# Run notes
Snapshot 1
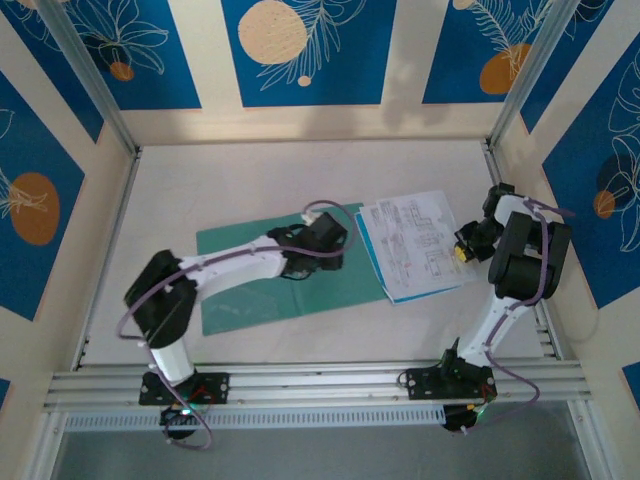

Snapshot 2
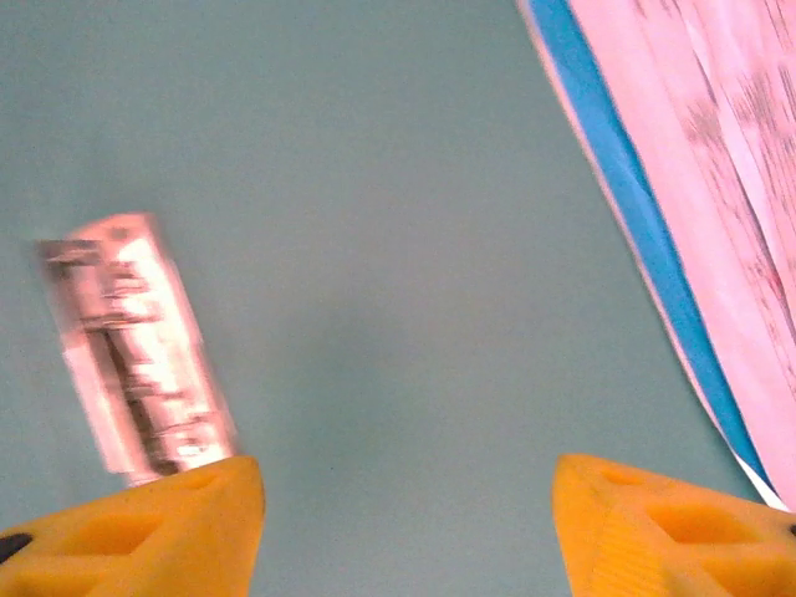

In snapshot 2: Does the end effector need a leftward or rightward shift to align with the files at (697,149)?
Right.
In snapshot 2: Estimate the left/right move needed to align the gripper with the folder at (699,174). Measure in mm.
Right: 125 mm.
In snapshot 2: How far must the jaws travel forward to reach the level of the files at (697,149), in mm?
~144 mm.
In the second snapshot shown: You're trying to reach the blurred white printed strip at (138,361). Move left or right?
Left.
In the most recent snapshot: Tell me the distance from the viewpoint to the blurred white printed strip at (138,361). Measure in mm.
~164 mm.
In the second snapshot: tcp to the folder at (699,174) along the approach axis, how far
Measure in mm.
~139 mm.
